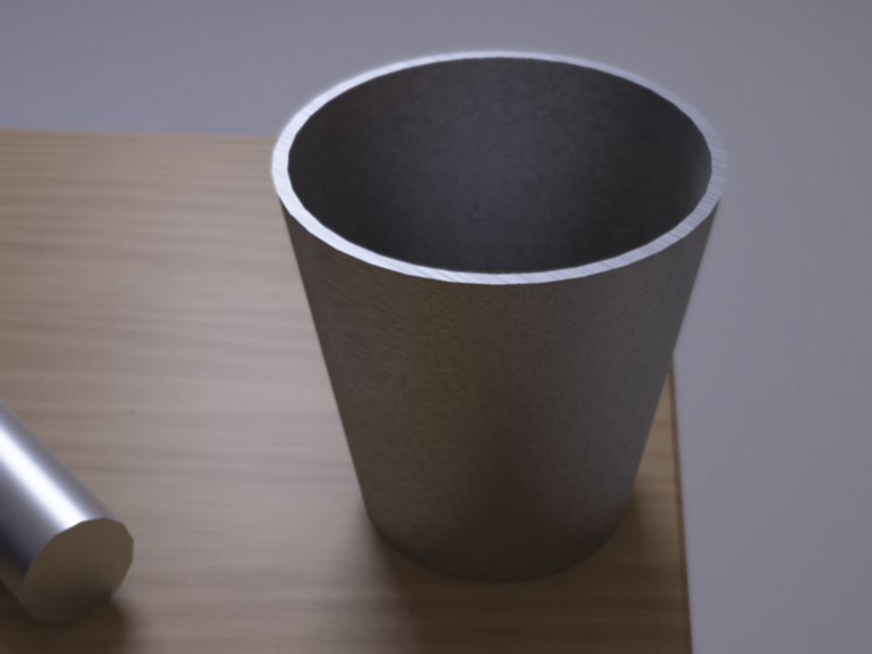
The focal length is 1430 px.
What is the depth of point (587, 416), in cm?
28.3
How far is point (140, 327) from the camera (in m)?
0.397
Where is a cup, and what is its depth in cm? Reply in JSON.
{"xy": [498, 366], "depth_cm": 26.7}
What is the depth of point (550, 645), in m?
0.304
